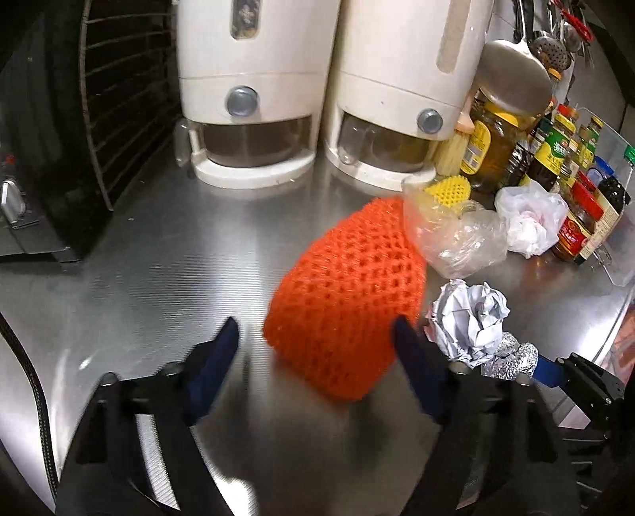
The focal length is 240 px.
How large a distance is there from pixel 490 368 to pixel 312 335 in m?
0.110

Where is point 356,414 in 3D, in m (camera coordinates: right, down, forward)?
(0.022, 0.088, 0.114)

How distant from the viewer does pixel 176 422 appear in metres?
0.047

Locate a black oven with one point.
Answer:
(48, 159)

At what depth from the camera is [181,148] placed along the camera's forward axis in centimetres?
20.8

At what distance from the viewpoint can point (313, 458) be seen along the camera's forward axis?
95 mm

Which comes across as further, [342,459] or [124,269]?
[124,269]

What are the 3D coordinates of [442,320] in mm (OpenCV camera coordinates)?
(70, 36, 122)

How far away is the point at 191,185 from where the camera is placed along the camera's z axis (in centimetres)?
23.1

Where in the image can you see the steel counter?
(159, 258)

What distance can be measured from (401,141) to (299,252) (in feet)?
0.538

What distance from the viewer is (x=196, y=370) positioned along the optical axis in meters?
0.070

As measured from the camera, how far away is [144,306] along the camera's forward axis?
137 millimetres

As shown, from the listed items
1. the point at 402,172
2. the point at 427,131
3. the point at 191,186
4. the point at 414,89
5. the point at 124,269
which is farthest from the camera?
the point at 402,172

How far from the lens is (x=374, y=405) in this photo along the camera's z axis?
11.8cm

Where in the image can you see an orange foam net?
(345, 302)

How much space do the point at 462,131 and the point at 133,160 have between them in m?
0.429

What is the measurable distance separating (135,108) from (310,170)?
0.234 m

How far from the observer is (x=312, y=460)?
9.4 centimetres

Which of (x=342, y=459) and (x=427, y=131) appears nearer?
(x=342, y=459)
